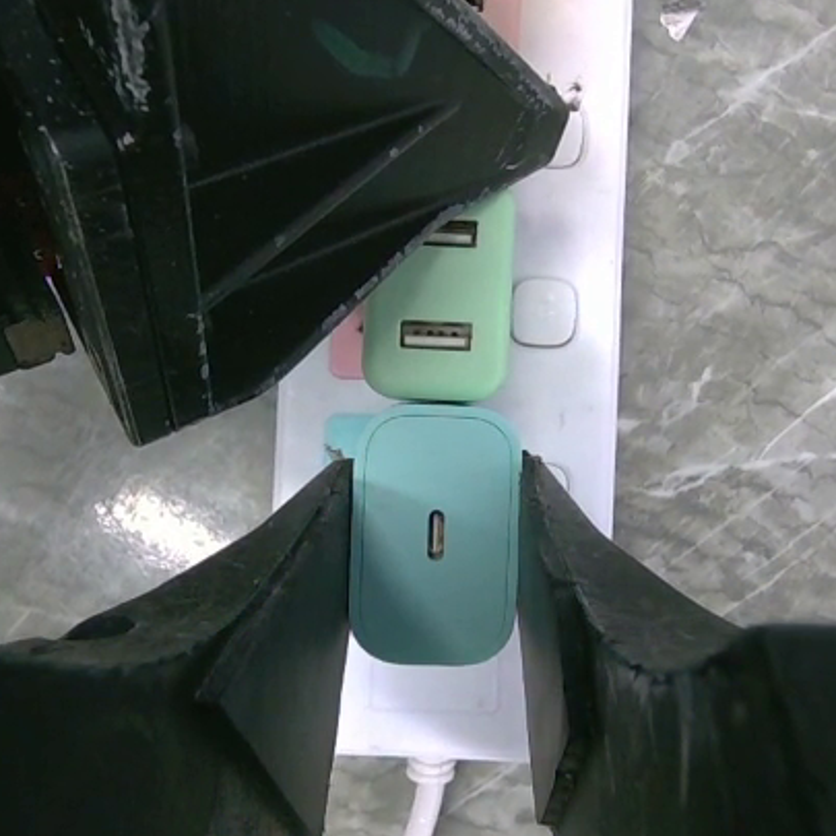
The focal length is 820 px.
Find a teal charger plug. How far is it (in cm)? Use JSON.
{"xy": [436, 496], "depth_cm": 13.8}
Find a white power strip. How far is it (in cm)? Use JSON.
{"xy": [432, 713], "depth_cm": 18.2}
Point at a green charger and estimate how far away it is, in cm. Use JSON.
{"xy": [436, 343], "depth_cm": 14.1}
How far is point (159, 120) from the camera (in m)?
0.067
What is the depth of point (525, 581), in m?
0.129
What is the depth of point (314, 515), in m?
0.115
